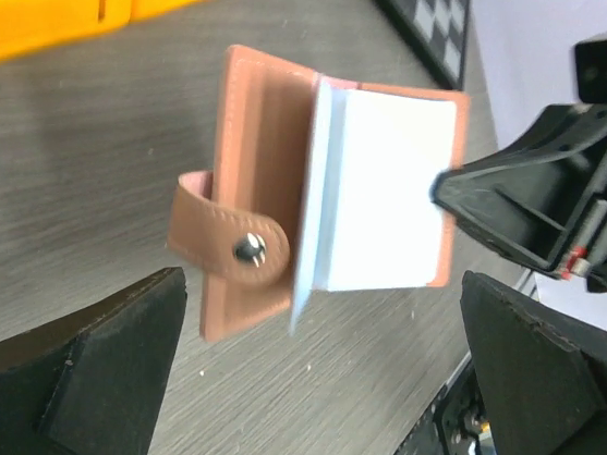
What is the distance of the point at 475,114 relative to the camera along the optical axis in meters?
0.648

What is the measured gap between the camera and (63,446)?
0.276 feet

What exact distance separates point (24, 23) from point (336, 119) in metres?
0.129

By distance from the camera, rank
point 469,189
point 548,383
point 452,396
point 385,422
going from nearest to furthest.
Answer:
point 548,383
point 469,189
point 385,422
point 452,396

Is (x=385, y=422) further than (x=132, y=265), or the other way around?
(x=385, y=422)

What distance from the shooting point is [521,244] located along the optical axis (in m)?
0.257

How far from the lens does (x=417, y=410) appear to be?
45.6 centimetres

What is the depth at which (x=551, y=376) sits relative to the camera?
0.286ft

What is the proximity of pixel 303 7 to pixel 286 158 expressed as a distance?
23.5 centimetres

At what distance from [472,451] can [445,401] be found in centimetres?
7.8

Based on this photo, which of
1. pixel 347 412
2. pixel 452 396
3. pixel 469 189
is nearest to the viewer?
pixel 469 189

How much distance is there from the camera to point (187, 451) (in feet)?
0.877

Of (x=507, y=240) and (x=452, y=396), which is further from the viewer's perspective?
(x=452, y=396)

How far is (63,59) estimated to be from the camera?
0.236 metres

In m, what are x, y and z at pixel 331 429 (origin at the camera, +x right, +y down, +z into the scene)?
(0.022, 0.154, 0.359)

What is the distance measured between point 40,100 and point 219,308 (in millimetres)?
136

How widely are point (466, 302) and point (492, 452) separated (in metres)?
0.481

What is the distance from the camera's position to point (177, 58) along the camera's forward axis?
0.935 feet

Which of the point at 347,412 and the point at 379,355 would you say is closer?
the point at 347,412

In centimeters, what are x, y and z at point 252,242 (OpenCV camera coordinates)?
(-1.7, 0.5, 16.4)

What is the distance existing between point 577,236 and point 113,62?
266 mm

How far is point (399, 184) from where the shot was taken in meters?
0.227

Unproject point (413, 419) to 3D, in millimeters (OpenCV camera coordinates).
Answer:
(107, 186, 450)
